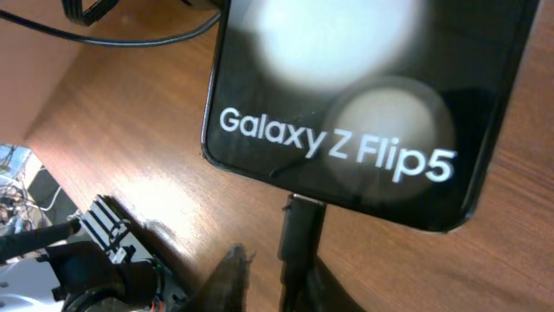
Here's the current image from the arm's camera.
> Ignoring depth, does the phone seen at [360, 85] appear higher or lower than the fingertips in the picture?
In the picture, the phone seen at [360, 85] appears higher than the fingertips.
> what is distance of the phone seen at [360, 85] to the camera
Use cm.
About 7.0cm from the camera.
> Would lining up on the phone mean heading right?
yes
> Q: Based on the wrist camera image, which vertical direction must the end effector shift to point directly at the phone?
Up, in the image.
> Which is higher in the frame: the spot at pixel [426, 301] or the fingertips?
In the frame, the fingertips appear higher than the spot at pixel [426, 301].
